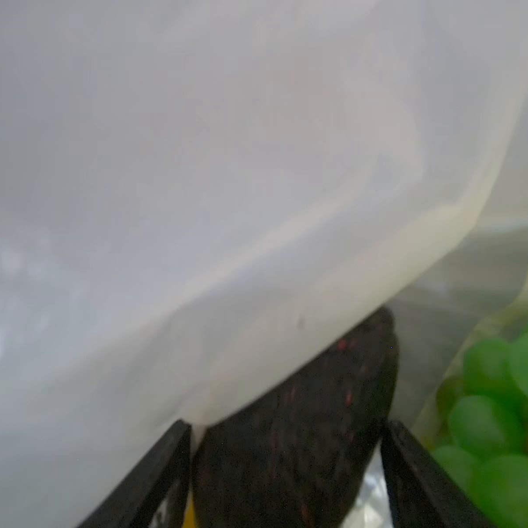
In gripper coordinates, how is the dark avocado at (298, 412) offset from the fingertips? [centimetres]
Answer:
right by 0.2; up by 2.5; back by 1.2
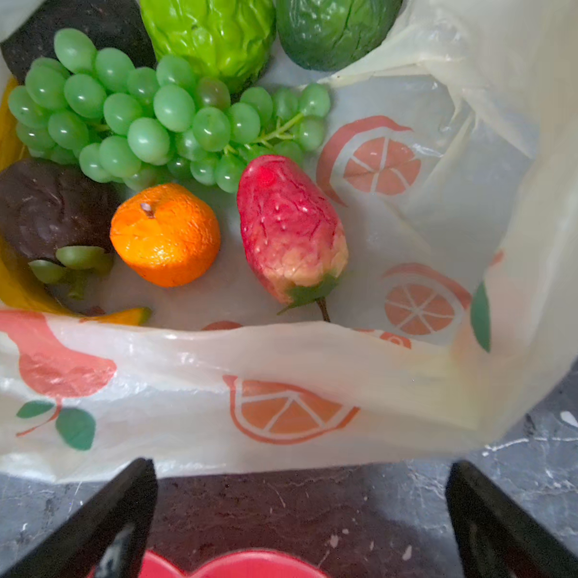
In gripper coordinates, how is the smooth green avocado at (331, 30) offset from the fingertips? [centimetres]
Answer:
right by 1.7; up by 12.5; forward by 14.8
